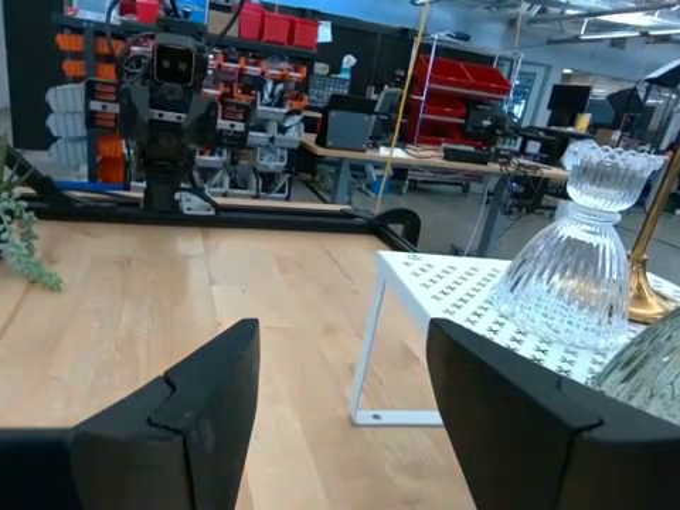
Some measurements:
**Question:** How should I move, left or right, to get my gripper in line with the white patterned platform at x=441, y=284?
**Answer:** right

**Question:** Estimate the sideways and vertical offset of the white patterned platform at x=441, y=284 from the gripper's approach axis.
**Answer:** 3.0 inches to the right / 2.2 inches down

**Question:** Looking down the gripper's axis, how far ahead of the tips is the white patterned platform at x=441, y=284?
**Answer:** 6.2 inches

